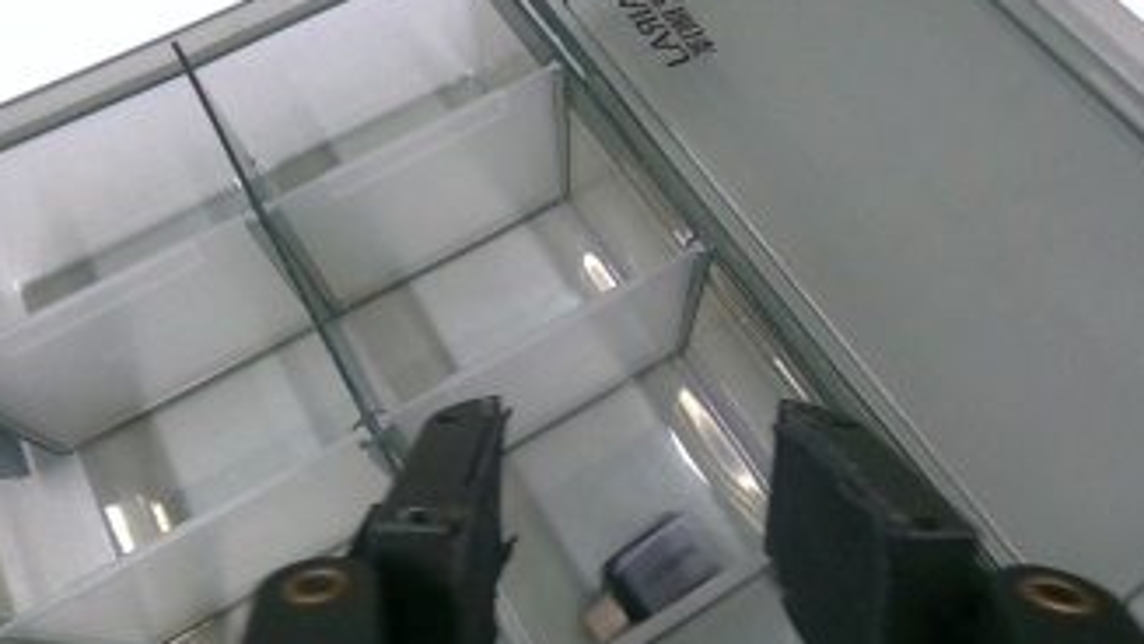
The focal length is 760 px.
<question>How wide does the hand have to open to take the small dark USB stick, in meters?</question>
<answer>roughly 0.014 meters</answer>
<question>The small dark USB stick, length end to end, in meters?</question>
<answer>roughly 0.028 meters</answer>
